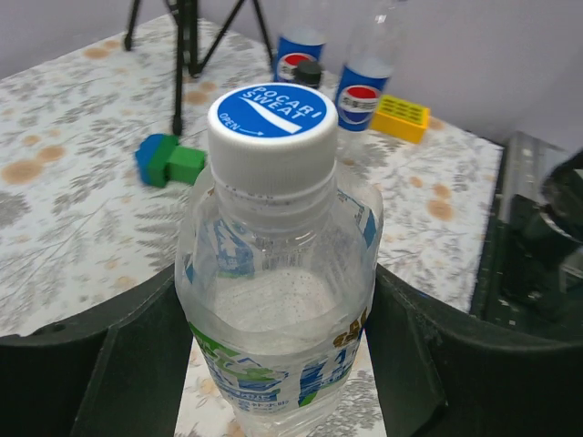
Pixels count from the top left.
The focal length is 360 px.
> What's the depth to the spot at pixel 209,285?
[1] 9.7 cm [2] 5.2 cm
1
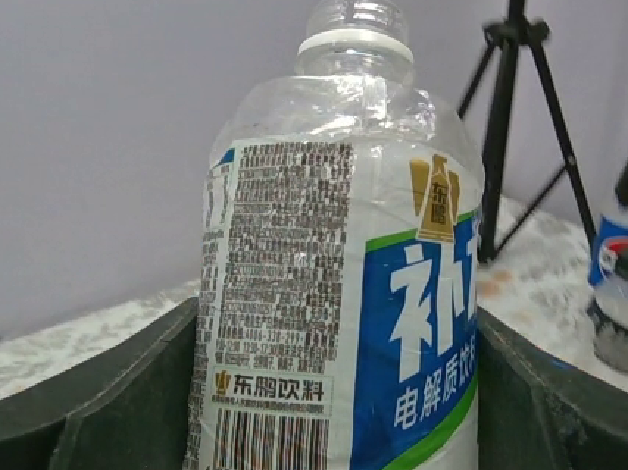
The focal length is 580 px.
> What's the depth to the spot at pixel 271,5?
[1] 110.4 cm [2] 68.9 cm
2
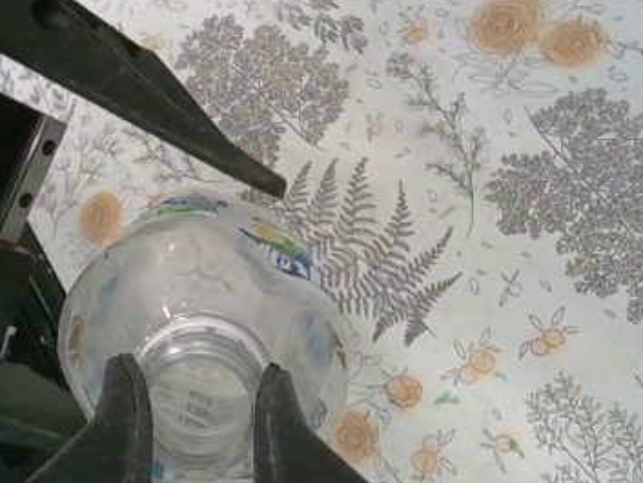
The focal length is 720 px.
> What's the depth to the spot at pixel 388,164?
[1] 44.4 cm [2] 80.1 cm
1
